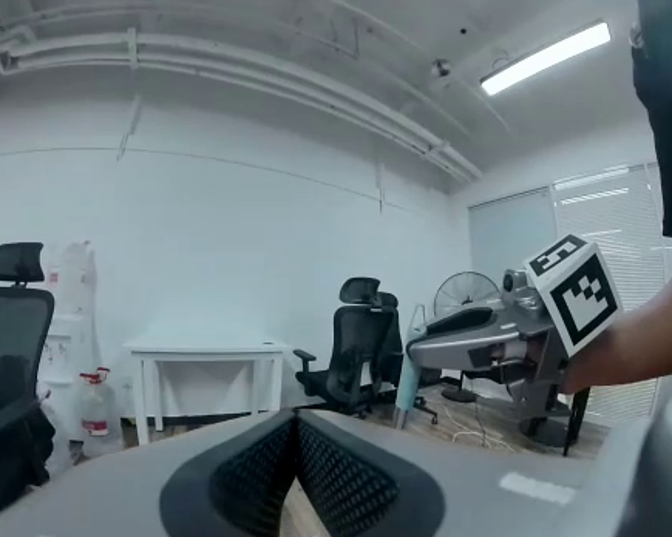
How far does the camera sit from the surface at (232, 192)?
A) 160 cm B) 114 cm C) 225 cm
A

Guess how far the surface at (119, 221) is from the lens.
A) 61 cm B) 116 cm
B

how far away is the surface at (357, 178) from the camera in this shot
A) 225 cm B) 652 cm C) 132 cm D) 383 cm
A

